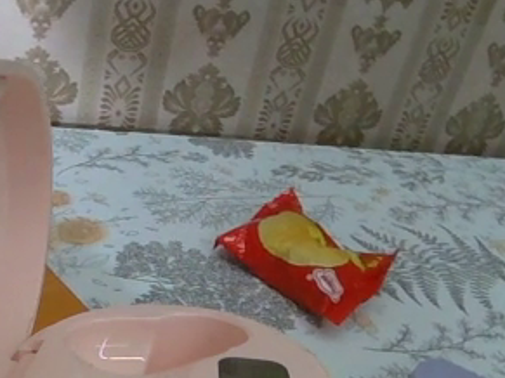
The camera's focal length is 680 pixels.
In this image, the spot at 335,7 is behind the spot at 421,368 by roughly 0.22 m.
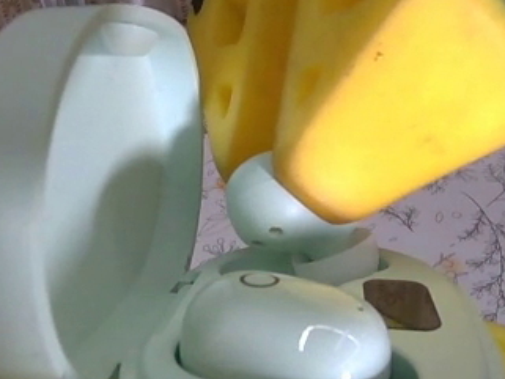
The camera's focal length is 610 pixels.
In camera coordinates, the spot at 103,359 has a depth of 0.06 m.
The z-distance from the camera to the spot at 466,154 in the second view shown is 0.08 m.
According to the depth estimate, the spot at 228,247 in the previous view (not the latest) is 0.43 m from the camera.
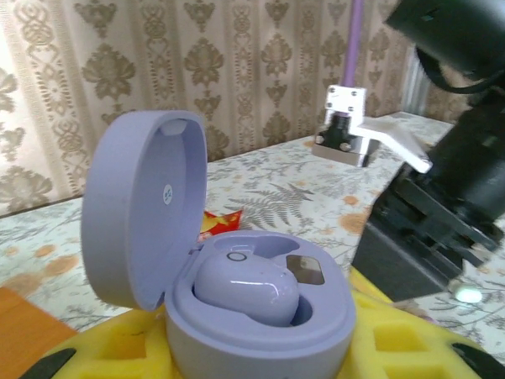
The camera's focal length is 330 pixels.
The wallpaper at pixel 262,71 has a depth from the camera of 0.57 m.
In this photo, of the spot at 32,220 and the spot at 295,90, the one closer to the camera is the spot at 32,220.
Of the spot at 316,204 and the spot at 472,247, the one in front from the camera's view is the spot at 472,247.
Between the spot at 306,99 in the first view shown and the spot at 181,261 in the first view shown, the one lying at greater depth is the spot at 306,99 in the first view shown.
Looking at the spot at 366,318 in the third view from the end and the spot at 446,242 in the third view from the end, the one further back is the spot at 446,242 in the third view from the end.
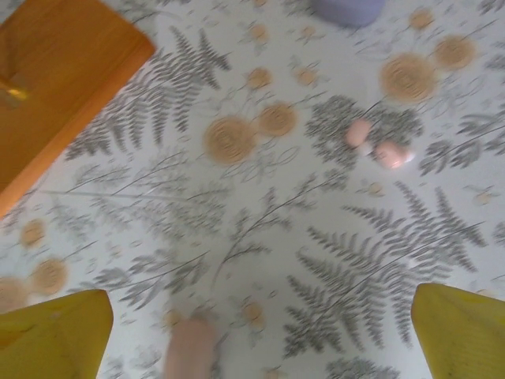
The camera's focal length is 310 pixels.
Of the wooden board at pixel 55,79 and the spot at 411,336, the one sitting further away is the wooden board at pixel 55,79.
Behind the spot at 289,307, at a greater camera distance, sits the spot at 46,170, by 0.04 m.
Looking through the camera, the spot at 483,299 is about 0.07 m away.
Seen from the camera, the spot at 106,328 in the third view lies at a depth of 0.07 m.
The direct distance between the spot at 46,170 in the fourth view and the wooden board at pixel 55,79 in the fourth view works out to 0.08 m.
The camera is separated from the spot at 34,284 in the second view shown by 0.05 m.
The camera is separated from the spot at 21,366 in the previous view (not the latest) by 0.22 m.
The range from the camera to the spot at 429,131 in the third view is 0.68 m.
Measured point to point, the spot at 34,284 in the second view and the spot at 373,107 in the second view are 0.04 m apart.
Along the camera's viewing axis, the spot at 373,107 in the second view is 0.07 m out.
